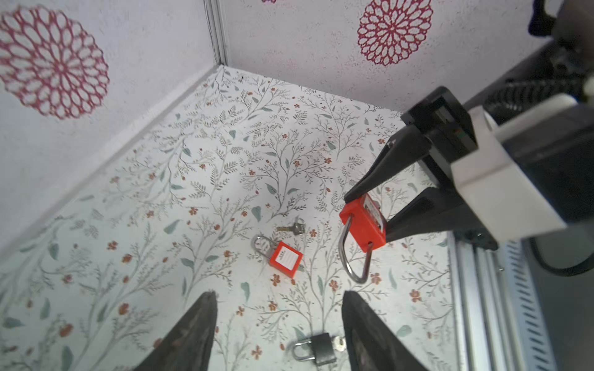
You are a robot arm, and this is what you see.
Vertical direction in the photo, the black padlock near (321,350) to the loose key near (291,228): up.
The sideways direction that takes the gripper away from the black padlock near (321,350) is left.
Direction to move the gripper sideways, toward the loose key near (291,228): right.
